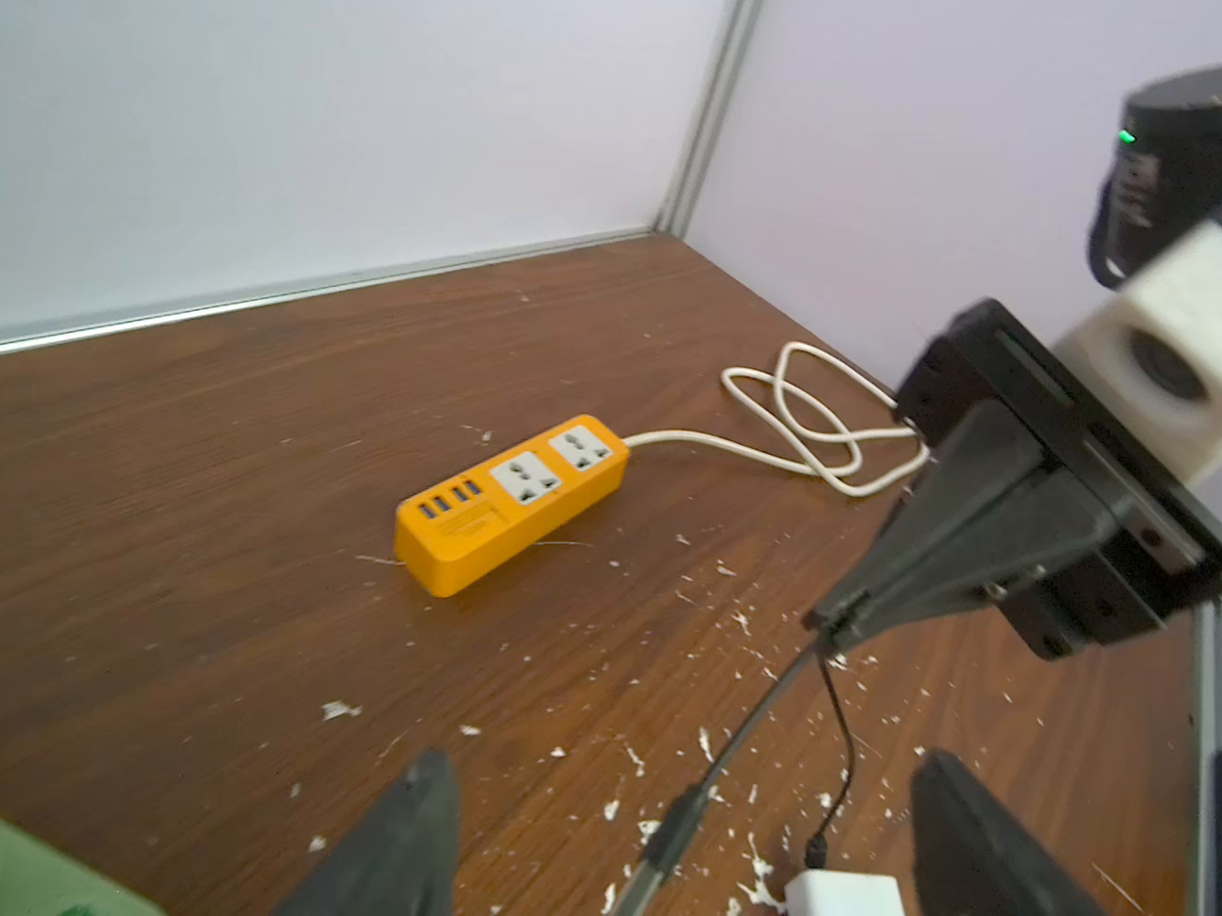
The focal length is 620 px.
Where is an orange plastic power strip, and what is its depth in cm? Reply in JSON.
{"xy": [467, 524], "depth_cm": 35.1}
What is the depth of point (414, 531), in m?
0.337
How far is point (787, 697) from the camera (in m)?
0.374
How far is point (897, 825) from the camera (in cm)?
33.8
